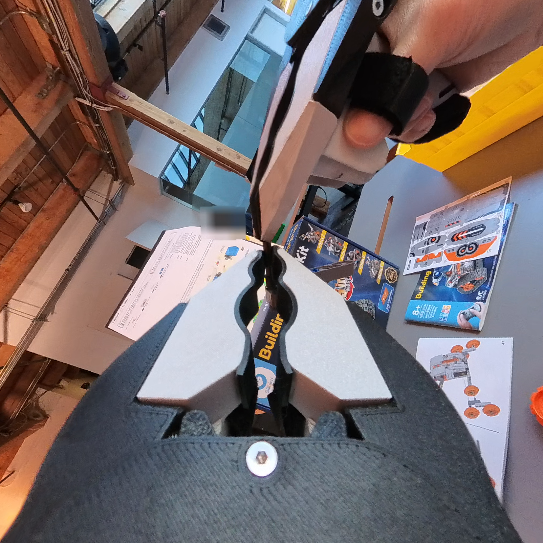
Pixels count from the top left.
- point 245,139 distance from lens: 5.0 meters.
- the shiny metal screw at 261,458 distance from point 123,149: 4.7 meters.
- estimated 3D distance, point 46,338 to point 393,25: 5.1 meters.
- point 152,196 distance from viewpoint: 4.8 meters.
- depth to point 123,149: 3.9 meters.
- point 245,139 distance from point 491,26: 5.4 meters.
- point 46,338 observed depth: 3.8 meters.
